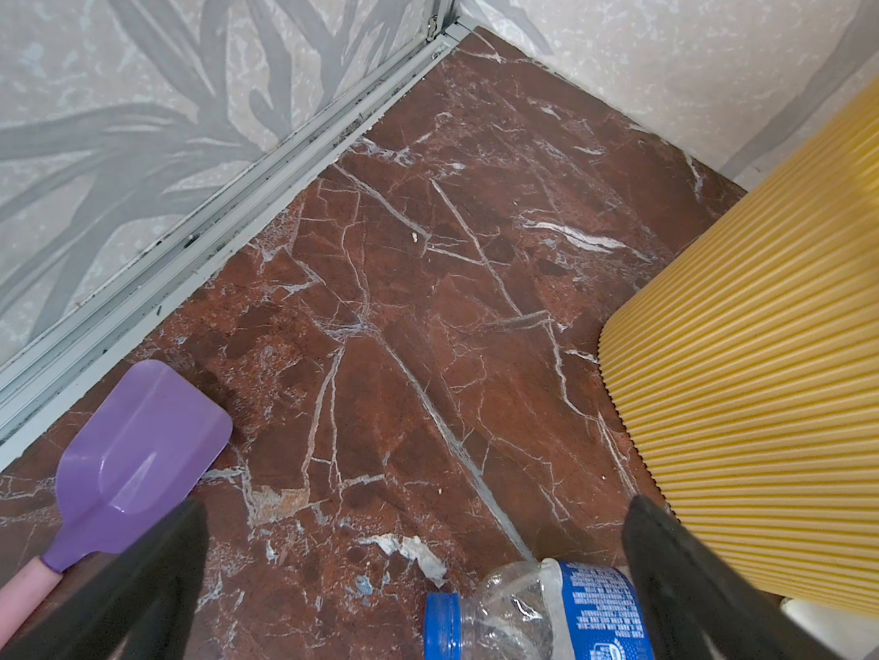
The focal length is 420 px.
Q: Which image half, left or right, should the arm drop a lid in so it shares a side with the purple spatula at (153, 436)?
a) right
b) left
A: b) left
Q: In a mirror-image copy of the picture, is the purple spatula at (153, 436) farther left than the blue label at (608, 635)?
a) yes
b) no
A: b) no
Q: Which side should I shove the blue label at (608, 635) from, left or right, so it slides out of the frame across the closer side edge?
a) right
b) left
A: b) left
Q: Working up from the photo's lower edge, would the blue label at (608, 635) be met later than the purple spatula at (153, 436)?
a) no
b) yes
A: a) no
